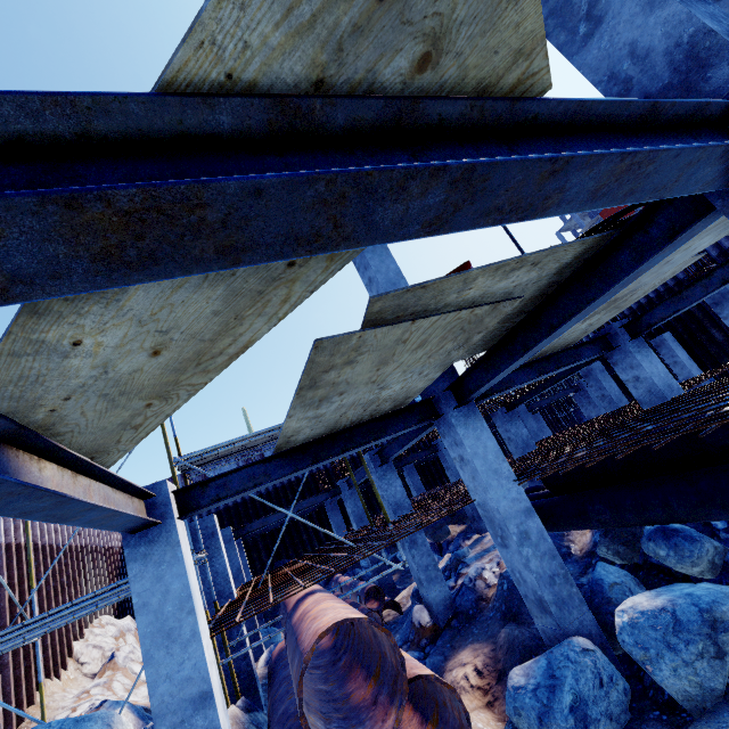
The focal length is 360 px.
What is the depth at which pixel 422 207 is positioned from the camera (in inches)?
52.2

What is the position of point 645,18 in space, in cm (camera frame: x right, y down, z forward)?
(203, -250, 264)

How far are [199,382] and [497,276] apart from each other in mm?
2609

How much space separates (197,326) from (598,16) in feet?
12.7

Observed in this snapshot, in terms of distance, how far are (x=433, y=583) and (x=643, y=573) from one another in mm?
4992

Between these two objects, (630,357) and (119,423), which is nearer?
(119,423)

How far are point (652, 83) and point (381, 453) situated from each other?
939cm

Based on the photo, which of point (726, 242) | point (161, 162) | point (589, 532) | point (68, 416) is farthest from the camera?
point (726, 242)

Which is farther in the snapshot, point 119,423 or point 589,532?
point 589,532

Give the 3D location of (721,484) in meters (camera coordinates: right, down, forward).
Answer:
(4.67, 1.57, 4.77)

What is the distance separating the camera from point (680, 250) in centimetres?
471

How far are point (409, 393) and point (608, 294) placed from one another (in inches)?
114

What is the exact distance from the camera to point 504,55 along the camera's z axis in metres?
1.35

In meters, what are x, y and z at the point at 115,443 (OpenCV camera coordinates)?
(-2.00, 0.64, 2.94)

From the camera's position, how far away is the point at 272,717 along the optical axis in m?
5.94

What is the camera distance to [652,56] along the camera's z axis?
266 centimetres

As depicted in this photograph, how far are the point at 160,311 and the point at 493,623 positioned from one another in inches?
374

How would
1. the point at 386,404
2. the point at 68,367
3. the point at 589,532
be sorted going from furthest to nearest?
the point at 589,532
the point at 386,404
the point at 68,367

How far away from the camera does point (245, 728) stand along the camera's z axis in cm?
600

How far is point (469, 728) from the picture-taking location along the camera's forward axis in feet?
15.4

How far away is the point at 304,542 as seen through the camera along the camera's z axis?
73.8 ft

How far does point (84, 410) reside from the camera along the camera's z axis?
2322 millimetres

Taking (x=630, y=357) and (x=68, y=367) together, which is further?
(x=630, y=357)
